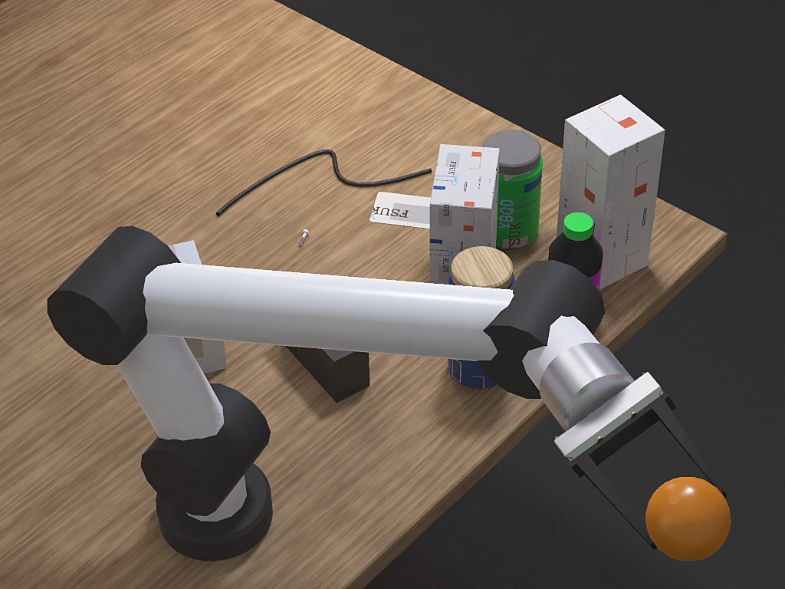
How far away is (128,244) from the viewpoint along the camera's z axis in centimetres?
143.1

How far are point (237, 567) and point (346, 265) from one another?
42.8 centimetres

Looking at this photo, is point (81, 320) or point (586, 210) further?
point (586, 210)

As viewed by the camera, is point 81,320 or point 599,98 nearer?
point 81,320

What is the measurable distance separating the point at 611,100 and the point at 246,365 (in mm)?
482

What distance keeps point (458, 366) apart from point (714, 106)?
5.341 feet

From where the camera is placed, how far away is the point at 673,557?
1.24 metres

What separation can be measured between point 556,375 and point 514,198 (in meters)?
0.48

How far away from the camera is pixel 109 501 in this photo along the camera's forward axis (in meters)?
1.62

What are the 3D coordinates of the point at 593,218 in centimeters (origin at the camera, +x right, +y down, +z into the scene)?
(21.7, -8.1, 176.4)

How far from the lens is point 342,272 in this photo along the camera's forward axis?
6.083ft

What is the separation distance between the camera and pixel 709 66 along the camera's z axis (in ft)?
10.71

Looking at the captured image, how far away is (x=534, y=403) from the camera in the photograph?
170.9 cm

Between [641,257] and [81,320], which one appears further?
[641,257]

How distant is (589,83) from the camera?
3230 mm

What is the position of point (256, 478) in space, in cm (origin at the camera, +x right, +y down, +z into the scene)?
(-13.3, 18.0, 159.7)

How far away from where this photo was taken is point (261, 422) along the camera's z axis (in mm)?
1534
